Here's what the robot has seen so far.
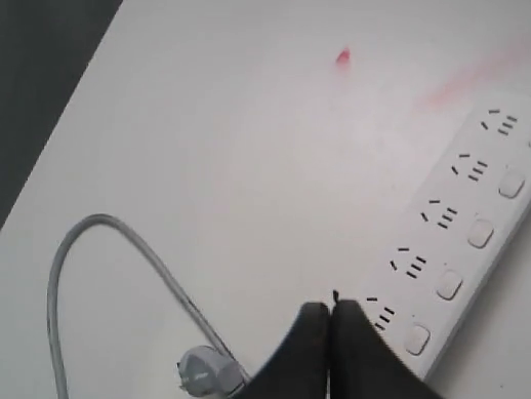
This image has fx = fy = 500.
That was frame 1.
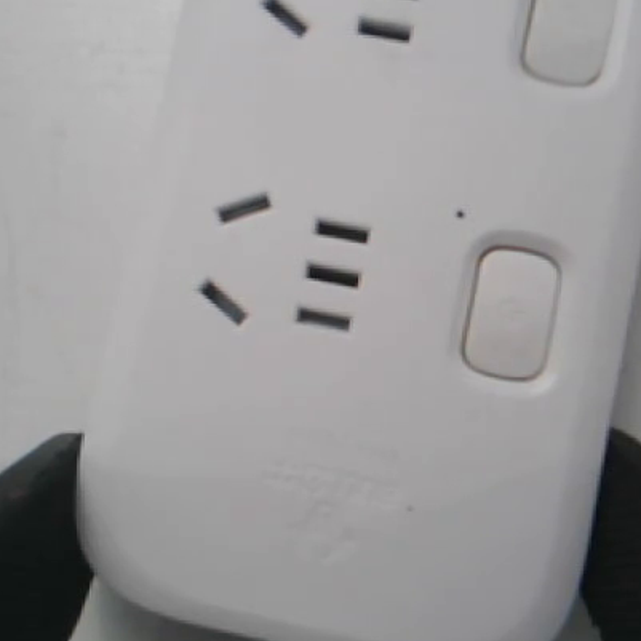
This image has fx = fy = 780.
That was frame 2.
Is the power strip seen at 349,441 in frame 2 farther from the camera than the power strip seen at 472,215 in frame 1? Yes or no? no
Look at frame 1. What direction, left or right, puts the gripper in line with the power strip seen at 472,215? right
